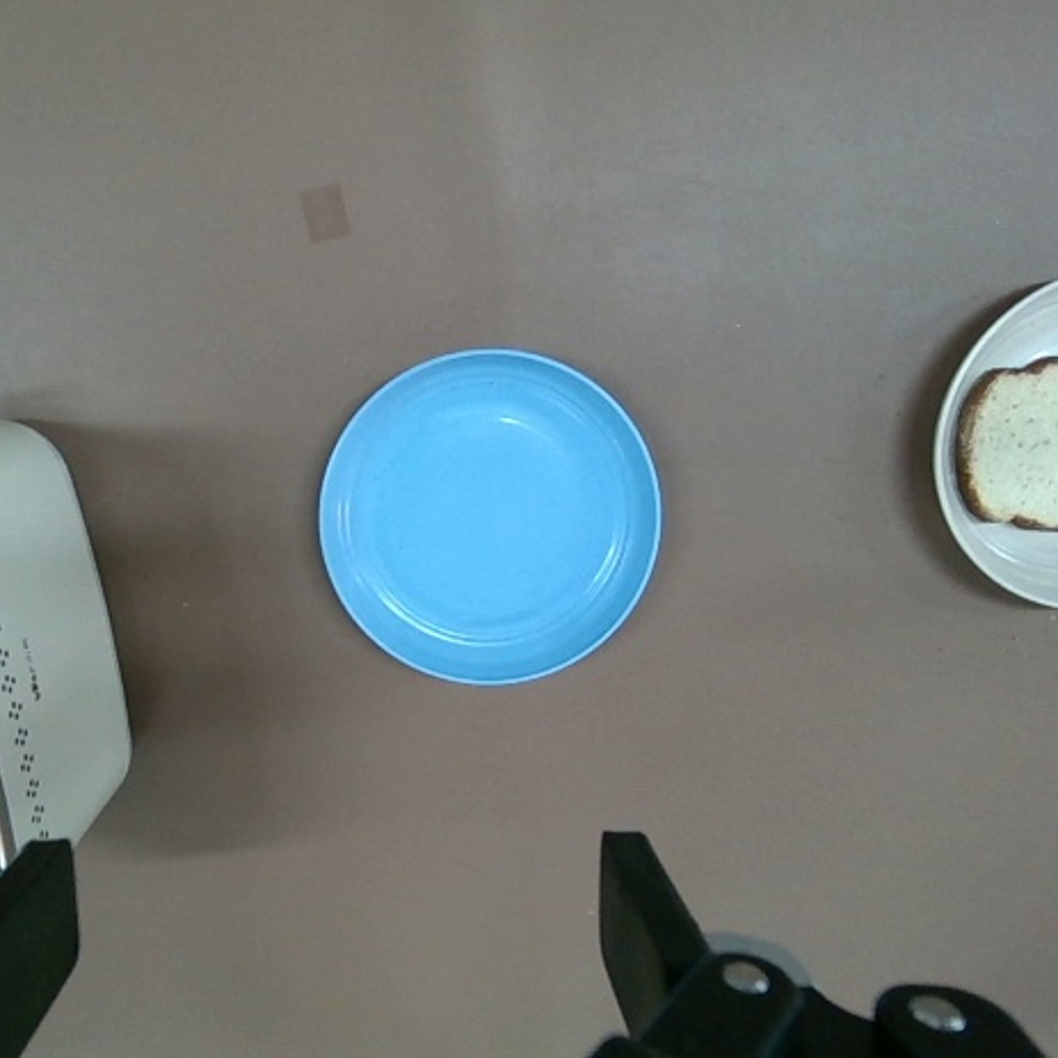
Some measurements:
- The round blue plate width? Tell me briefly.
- Around 20.0 cm across.
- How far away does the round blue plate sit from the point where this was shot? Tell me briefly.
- I'd say 53.2 cm.
